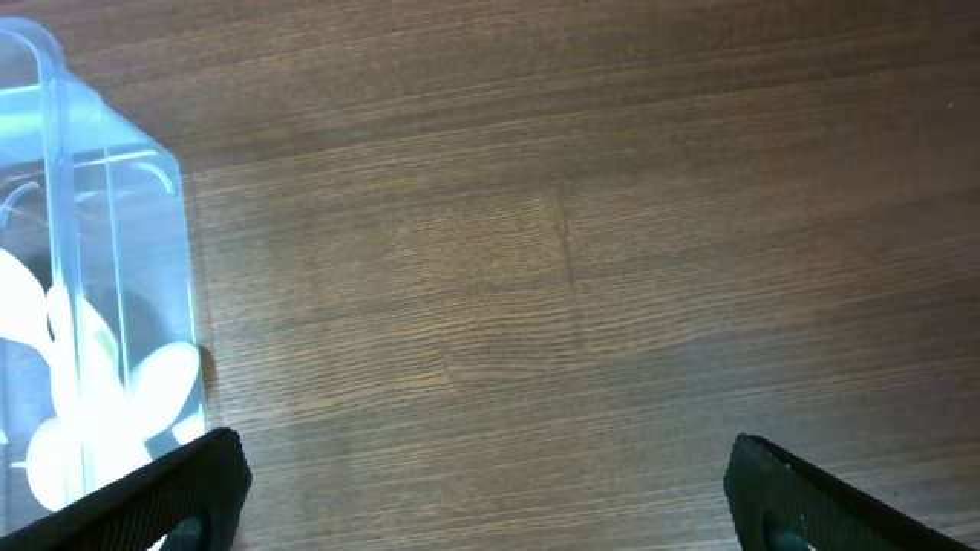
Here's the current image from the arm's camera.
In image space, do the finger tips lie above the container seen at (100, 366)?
No.
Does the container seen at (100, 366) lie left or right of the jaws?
The answer is left.
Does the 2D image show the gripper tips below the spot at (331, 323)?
Yes.
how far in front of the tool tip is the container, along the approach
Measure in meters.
Close to 0.129 metres.
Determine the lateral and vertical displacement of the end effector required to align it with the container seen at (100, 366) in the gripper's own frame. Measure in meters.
It's 0.191 metres left and 0.071 metres down in the gripper's frame.
